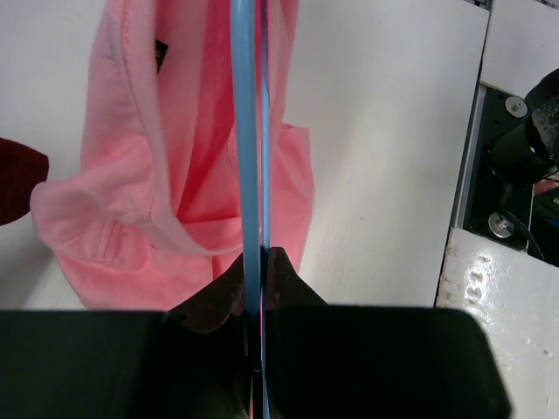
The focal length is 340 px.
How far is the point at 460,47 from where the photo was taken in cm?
44.4

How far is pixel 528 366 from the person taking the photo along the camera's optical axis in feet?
1.075

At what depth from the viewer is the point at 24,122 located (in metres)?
0.331

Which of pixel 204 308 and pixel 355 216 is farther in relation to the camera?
pixel 355 216

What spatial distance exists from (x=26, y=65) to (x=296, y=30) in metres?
0.298

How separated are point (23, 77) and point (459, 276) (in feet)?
1.611

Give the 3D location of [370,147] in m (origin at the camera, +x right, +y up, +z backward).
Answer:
(0.105, 0.075, -0.379)

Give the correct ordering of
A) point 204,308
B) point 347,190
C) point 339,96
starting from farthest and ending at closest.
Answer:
point 339,96 > point 347,190 > point 204,308

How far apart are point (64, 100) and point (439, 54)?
17.55 inches

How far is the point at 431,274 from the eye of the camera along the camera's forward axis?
34.5cm

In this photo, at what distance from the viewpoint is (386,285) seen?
1.099 feet

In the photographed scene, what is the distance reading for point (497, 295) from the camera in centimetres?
34.6

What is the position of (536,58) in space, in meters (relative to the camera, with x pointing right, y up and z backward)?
(0.349, 0.210, -0.452)

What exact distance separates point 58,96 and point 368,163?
33.1 cm

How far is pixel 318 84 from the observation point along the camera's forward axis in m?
0.395

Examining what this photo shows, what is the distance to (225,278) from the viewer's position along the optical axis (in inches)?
4.11

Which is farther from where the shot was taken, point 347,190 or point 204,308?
point 347,190

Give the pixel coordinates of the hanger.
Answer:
(244,131)
